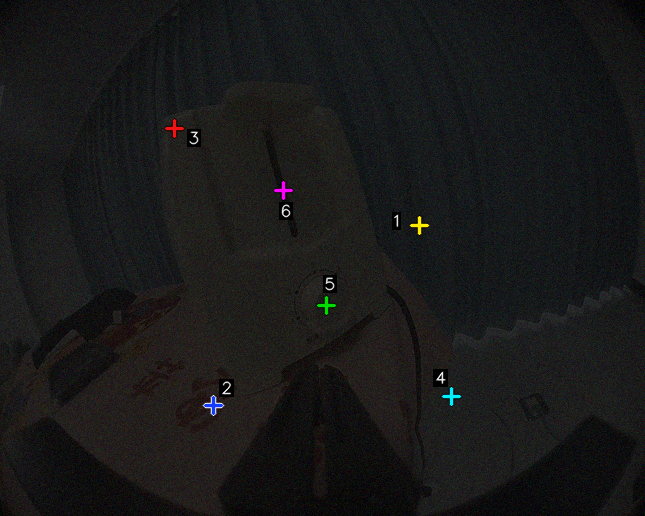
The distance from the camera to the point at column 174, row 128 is 7 cm.
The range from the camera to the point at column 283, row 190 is 11 cm.
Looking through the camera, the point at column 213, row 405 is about 10 cm away.
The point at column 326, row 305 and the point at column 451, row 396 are 101 cm apart.
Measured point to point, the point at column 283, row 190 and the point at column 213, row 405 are 14 cm apart.
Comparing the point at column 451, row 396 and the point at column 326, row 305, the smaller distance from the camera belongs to the point at column 326, row 305.
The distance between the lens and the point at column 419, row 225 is 81 cm.
